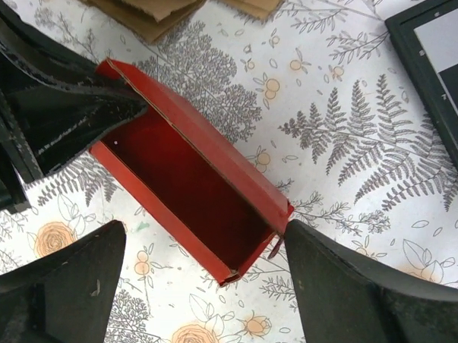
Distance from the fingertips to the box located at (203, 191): 3.7 in.
